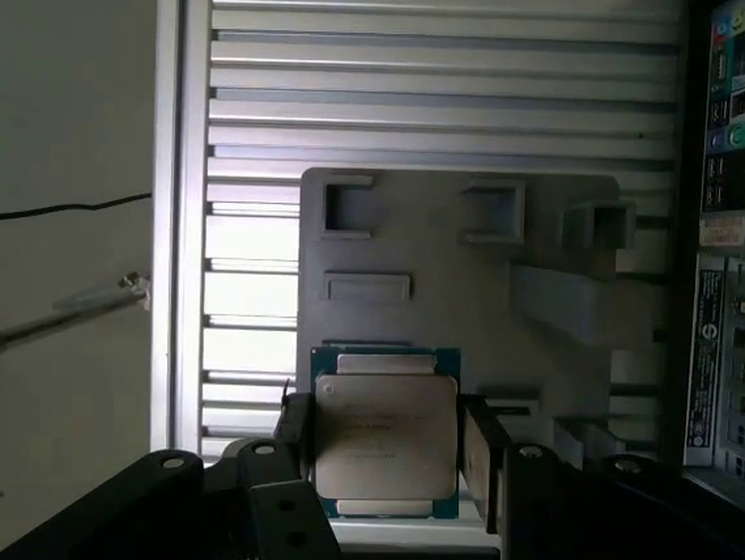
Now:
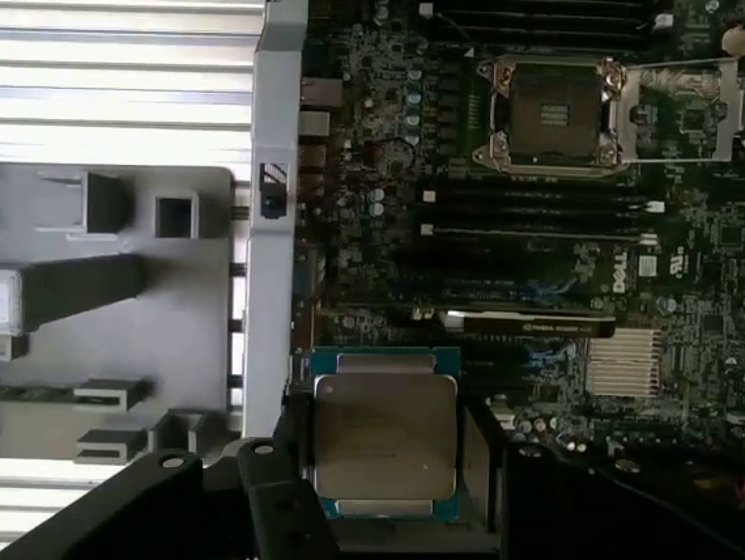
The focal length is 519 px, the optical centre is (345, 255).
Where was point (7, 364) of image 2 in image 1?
hidden
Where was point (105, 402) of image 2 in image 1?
[513, 411]
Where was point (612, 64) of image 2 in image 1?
out of view
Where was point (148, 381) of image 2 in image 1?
[533, 389]
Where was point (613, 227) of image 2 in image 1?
out of view
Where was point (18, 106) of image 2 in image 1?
[403, 113]
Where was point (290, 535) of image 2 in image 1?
on the gripper
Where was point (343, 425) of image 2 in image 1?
moved
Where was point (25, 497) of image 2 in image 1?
hidden
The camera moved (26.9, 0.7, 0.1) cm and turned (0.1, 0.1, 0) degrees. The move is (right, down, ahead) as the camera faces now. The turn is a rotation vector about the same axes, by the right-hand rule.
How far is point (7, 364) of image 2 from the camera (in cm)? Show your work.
In image 1: hidden, so can't triangulate
Depth by eye ≈ 36.0 cm
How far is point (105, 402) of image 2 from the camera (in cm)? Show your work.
In image 1: (513, 411)
Lens distortion: small
With the camera's turn undone = (513, 411) rotated by (-0.1, -0.1, 0) degrees = (512, 412)
Parallax in x = 512 - 105 = 407 px
Pixels from centre = 512 - 345 = 167 px
Depth = (focal length × move right - pixels from centre × move ahead) / parallax = (519 × 26.9 - 167 × 0.1) / 407 = (13961.1 - 16.7) / 407 = 13944.4 / 407 = 34.3 cm
